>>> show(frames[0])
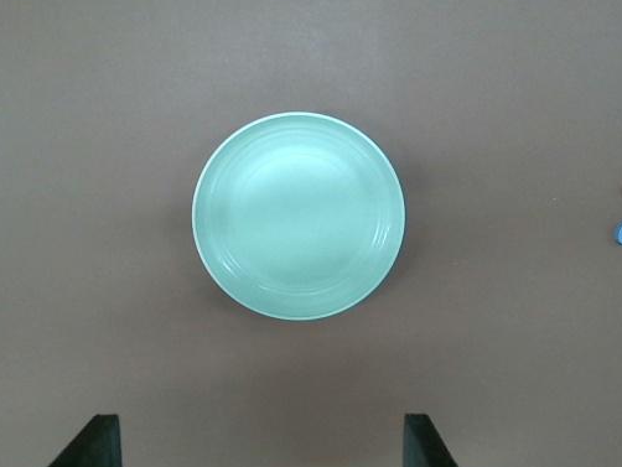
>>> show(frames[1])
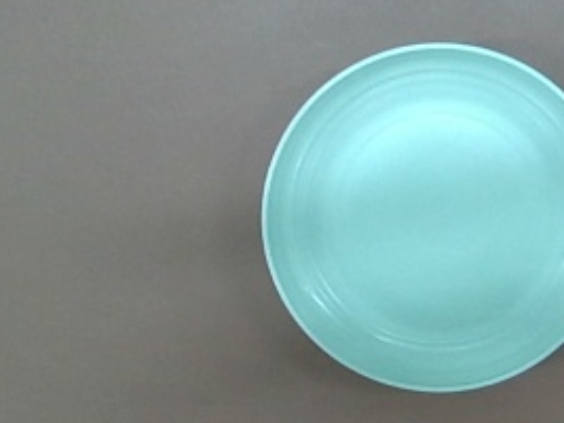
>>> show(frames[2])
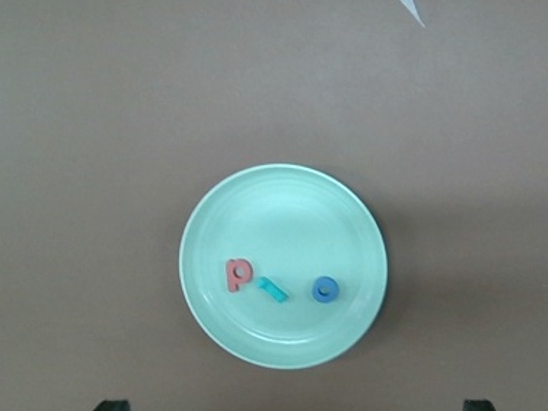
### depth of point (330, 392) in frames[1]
~50.3 centimetres.

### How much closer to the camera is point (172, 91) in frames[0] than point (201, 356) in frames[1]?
7.4 centimetres.

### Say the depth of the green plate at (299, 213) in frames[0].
~46.6 centimetres.

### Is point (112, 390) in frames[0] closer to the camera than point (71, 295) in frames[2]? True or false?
True.

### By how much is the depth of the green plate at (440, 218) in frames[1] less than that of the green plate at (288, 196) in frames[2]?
7.3 centimetres.

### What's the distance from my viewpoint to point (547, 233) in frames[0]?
~48.2 centimetres.

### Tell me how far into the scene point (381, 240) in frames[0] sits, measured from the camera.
~46.4 centimetres.

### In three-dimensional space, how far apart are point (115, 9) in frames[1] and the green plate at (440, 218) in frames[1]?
~21.5 centimetres.

